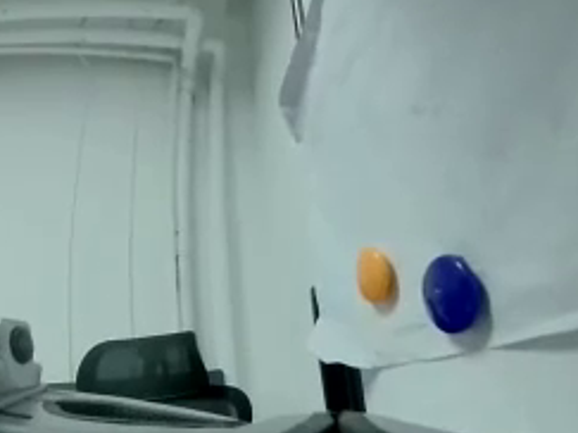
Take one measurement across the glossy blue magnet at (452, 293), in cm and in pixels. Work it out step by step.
Real size ≈ 2.7 cm
Opposite edges: (435, 259), (470, 327)
Size in pixels = √((470 - 435)² + (327 - 259)²) = 76 px
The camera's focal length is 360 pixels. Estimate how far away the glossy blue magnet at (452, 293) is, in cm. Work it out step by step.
Distance from the camera = focal length · real size / size in pixels = 360 · 2.7 / 76 = 12.8 cm
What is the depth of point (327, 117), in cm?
21.6
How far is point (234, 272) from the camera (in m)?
1.811
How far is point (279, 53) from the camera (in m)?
1.633
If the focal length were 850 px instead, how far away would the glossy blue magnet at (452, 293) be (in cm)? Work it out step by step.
Distance from the camera = focal length · real size / size in pixels = 850 · 2.7 / 76 = 30.2 cm
